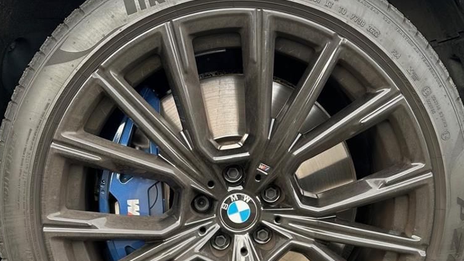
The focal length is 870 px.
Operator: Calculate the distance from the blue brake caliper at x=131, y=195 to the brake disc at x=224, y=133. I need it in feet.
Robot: roughly 0.6ft
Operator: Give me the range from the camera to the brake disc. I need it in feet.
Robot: roughly 4.3ft
